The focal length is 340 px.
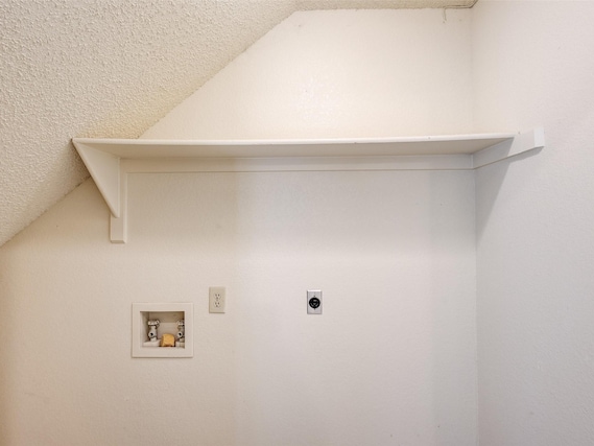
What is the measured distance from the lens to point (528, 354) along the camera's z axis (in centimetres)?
102

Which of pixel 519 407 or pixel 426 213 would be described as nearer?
pixel 519 407

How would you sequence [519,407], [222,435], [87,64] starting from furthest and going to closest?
[222,435], [519,407], [87,64]

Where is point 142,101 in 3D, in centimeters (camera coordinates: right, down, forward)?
(-52, -41, 115)

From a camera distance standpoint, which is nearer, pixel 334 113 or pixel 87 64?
pixel 87 64

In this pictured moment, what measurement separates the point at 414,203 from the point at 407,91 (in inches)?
17.0

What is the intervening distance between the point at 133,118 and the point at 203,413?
1117 millimetres

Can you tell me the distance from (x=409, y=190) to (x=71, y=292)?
135cm

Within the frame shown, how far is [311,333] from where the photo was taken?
1309mm

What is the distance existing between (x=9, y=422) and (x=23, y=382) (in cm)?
16

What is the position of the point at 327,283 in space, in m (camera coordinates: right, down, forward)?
(0.12, 0.23, 1.31)

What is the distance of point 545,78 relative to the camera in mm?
948

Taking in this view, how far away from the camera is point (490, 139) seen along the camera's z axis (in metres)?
1.07

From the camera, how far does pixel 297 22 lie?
1338 millimetres

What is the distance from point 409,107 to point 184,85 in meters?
0.85

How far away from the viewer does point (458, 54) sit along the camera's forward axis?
4.37 ft

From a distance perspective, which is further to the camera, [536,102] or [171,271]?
[171,271]

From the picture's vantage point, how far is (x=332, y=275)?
51.8 inches

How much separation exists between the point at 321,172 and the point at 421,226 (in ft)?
1.42

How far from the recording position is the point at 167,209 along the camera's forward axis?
1.31 m

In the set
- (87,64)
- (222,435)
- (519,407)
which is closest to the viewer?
(87,64)

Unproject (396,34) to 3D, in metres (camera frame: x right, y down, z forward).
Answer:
(0.38, -0.73, 1.33)

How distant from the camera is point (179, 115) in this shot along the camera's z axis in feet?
4.35
